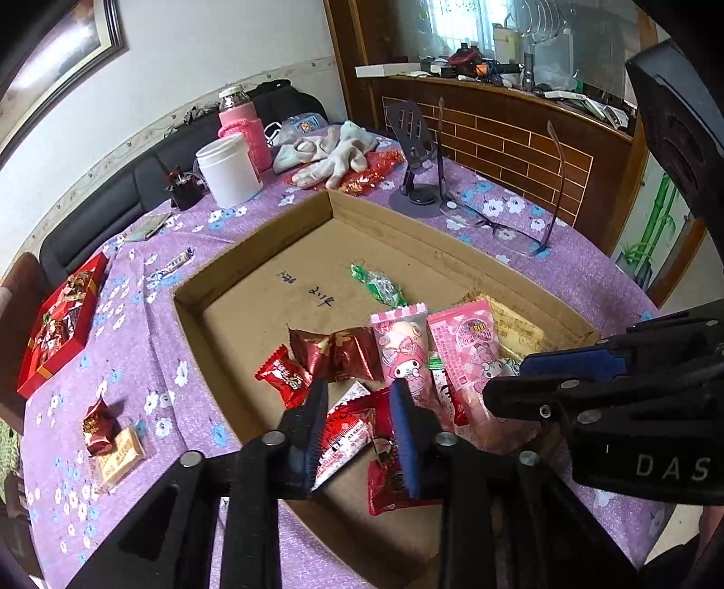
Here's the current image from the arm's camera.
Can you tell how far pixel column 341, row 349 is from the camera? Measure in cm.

Looks like 17.1 centimetres.

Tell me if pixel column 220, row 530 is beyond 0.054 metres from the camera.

yep

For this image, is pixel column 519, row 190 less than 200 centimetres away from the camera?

yep

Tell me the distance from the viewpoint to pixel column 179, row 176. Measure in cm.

Close to 41.6 centimetres.

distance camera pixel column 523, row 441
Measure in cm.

12.1 centimetres.

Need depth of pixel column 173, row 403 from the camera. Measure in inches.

Maybe 7.7 inches.

